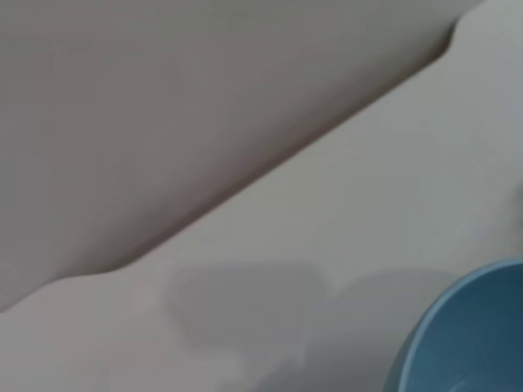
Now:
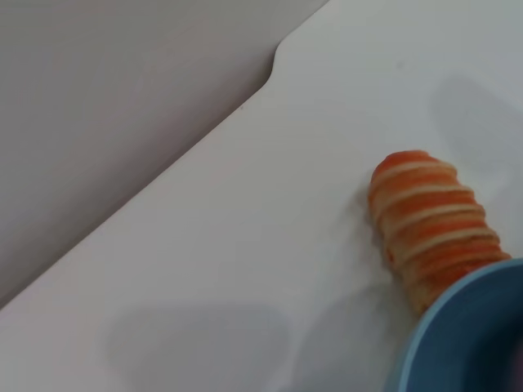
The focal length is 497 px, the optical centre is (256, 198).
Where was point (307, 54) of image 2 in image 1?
[488, 30]
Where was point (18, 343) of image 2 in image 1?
[200, 259]
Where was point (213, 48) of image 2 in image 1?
[403, 14]
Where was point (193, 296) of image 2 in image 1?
[358, 247]
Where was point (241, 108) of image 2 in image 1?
[415, 76]
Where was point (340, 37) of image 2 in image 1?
out of view
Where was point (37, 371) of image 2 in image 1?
[217, 286]
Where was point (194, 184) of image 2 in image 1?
[363, 144]
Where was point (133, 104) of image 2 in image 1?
[324, 59]
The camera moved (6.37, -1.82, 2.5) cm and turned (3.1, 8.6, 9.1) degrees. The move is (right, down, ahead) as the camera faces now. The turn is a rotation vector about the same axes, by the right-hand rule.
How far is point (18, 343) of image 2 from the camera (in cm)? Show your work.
Match in image 1: (200, 259)
Lens distortion: small
With the camera's turn undone = (200, 259) rotated by (-3.1, -8.6, -9.1) degrees = (135, 303)
Shift in x = 135 − 18 = 117 px
Pixels from centre = 135 − 256 = -121 px
Depth = (focal length × move right − pixels from centre × move ahead) ÷ shift = (497 × 6.37 − (-121) × 2.5) ÷ 117 = (3165.89 − (-302.5)) ÷ 117 = 3468.39 ÷ 117 = 29.6 cm
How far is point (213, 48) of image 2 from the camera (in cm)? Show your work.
Match in image 1: (403, 14)
Lens distortion: small
With the camera's turn undone = (403, 14) rotated by (-3.1, -8.6, -9.1) degrees = (296, 34)
Shift in x = 296 − 213 = 83 px
Pixels from centre = 296 − 256 = 40 px
Depth = (focal length × move right − pixels from centre × move ahead) ÷ shift = (497 × 6.37 − 40 × 2.5) ÷ 83 = (3165.89 − 100) ÷ 83 = 3065.89 ÷ 83 = 36.9 cm
